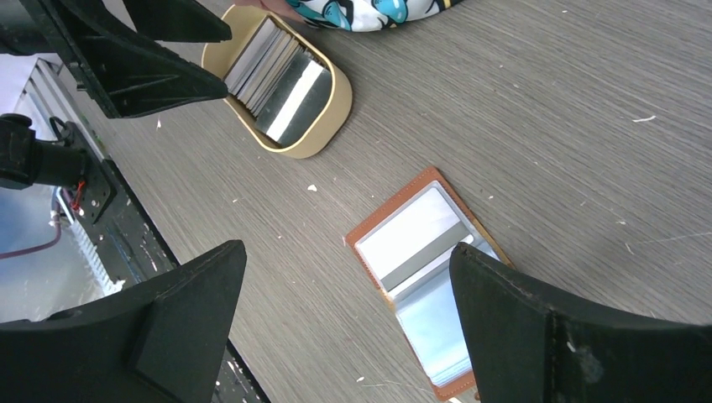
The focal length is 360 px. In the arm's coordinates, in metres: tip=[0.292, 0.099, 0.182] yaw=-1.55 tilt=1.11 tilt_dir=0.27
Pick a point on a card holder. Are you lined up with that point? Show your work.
Card holder: pixel (404, 241)
Spot straight below the gripper: (435, 259)
Gap right in the picture ≈ -0.026 m
Gap up in the picture ≈ 0.016 m
Picture right, in the arm's axes = (cos(yaw), sin(yaw)) = (cos(-1.55), sin(-1.55)) = (0.021, -1.000)
Picture up, in the arm's axes = (-sin(yaw), cos(yaw)) = (1.000, 0.021)
Move = gap right · picture right + gap up · picture up = -0.026 · (0.021, -1.000) + 0.016 · (1.000, 0.021) = (0.015, 0.026) m
Target = tip + move = (0.292, 0.099) + (0.015, 0.026) = (0.307, 0.125) m
Distance to move = √(0.015² + 0.026²) = 0.030 m
Lined up (within 0.02 m)? 0.030 ≥ 0.02, so no
